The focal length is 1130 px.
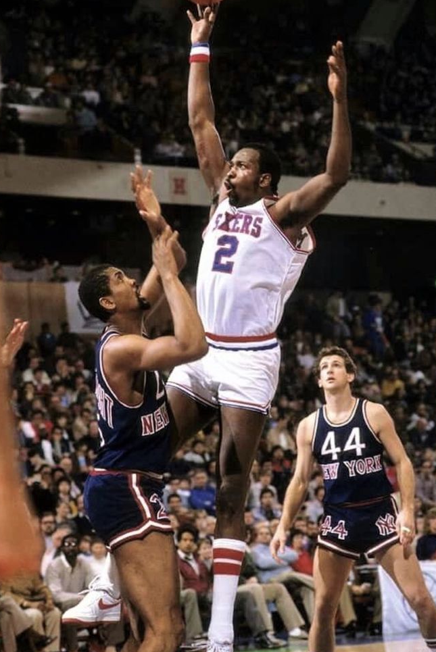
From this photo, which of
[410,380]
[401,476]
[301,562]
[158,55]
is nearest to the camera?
[401,476]

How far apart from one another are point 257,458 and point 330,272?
40.7ft

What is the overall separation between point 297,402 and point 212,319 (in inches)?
489

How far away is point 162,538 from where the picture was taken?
5024mm

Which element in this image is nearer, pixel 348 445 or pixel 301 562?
pixel 348 445

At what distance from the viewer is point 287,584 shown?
12.7m

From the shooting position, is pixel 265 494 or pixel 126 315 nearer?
pixel 126 315

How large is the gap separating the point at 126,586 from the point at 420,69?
2736 cm

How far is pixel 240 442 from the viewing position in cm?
567

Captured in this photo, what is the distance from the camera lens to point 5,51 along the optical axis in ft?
71.4

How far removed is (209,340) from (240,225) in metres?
0.63

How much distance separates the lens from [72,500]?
494 inches

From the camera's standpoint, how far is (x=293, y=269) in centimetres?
601

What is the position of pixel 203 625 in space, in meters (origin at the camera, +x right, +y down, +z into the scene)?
(-0.16, 3.21, 12.10)

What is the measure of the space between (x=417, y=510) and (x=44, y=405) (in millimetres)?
5171

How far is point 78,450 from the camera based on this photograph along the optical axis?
14166mm

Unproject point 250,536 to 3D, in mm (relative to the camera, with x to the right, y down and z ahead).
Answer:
(366, 2376, 12739)

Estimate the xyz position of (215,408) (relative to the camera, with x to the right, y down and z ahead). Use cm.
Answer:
(-1, 42, 582)

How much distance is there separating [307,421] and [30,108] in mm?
13927

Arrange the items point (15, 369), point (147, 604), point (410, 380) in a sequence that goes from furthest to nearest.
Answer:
point (410, 380), point (15, 369), point (147, 604)

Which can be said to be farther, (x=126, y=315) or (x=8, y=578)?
(x=126, y=315)

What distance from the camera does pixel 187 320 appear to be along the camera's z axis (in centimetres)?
484

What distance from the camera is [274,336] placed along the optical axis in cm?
607
